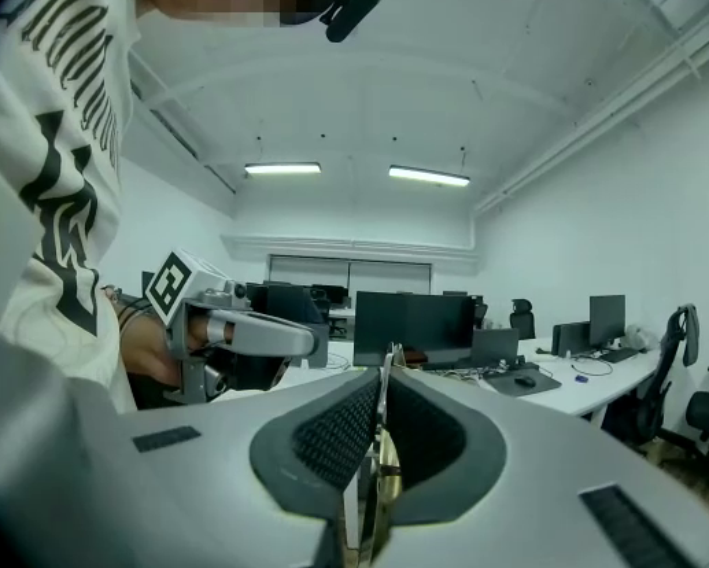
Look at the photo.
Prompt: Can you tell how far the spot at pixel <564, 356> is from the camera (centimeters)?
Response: I'd say 102.8 cm.

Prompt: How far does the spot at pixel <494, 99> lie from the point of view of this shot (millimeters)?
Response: Roughly 1549 mm from the viewpoint.

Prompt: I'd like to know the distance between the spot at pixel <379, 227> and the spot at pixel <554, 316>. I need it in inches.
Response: I get 133.9 in.

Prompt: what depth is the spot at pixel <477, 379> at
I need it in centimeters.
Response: Approximately 97.4 cm.

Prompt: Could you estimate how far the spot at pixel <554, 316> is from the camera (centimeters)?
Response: Roughly 196.5 cm.

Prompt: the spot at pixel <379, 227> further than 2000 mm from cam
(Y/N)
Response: Y

